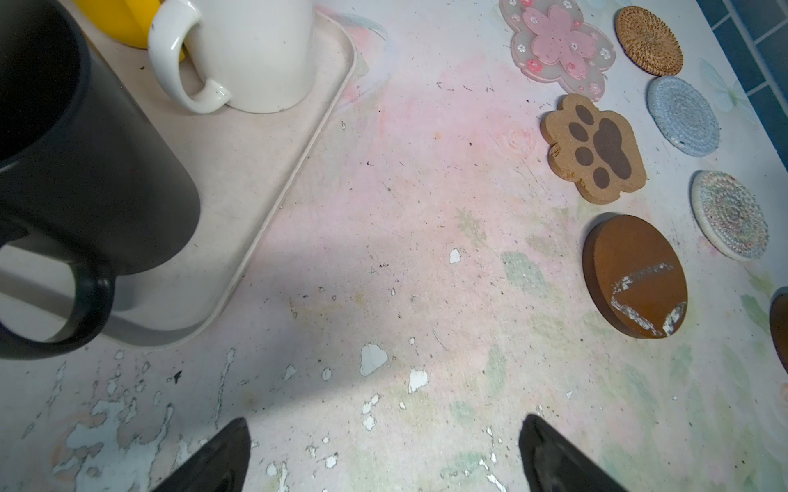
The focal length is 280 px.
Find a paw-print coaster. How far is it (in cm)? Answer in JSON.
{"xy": [595, 154], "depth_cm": 28.5}
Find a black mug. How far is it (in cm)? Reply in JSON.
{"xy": [99, 199], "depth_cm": 10.8}
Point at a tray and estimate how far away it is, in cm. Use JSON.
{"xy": [242, 152], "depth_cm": 19.8}
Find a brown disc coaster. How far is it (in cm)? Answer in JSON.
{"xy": [633, 270], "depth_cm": 25.4}
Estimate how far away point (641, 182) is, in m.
0.293
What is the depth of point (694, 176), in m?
0.328
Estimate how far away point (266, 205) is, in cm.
19.4
